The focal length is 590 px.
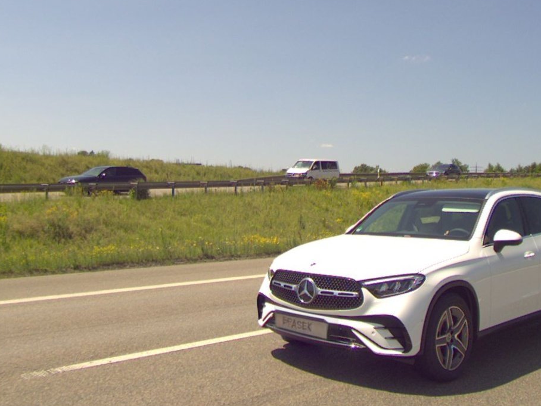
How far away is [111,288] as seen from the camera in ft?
32.6

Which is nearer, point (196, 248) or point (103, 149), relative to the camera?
point (196, 248)

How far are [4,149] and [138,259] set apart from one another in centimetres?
2446

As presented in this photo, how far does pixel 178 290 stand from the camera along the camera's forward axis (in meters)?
9.99

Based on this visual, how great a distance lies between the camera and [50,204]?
20012mm

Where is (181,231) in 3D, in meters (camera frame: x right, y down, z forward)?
(-3.25, 0.97, 21.16)

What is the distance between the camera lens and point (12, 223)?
1731 centimetres

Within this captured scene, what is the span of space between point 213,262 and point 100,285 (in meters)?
4.36

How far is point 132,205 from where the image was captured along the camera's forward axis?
900 inches

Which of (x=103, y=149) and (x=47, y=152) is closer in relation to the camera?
(x=47, y=152)

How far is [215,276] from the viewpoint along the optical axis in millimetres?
11658

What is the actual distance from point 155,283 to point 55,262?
3377 millimetres

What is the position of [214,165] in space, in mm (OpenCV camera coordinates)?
(-4655, -2902, 47678)

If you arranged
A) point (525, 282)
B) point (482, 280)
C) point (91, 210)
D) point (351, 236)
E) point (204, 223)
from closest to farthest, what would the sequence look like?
point (482, 280) → point (525, 282) → point (351, 236) → point (91, 210) → point (204, 223)

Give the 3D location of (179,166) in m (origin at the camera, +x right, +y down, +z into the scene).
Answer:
(-6.81, -2.59, 43.54)

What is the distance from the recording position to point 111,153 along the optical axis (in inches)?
1591

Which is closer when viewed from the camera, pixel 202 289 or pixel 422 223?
pixel 422 223

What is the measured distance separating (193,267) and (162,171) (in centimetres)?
2842

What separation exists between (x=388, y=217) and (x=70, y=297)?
16.4 feet

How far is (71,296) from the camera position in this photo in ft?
29.9

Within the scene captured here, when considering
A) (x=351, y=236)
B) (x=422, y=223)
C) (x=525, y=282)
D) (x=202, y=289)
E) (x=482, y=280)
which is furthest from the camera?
(x=202, y=289)

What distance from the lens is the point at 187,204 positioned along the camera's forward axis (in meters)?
24.8

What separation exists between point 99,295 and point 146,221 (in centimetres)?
1189
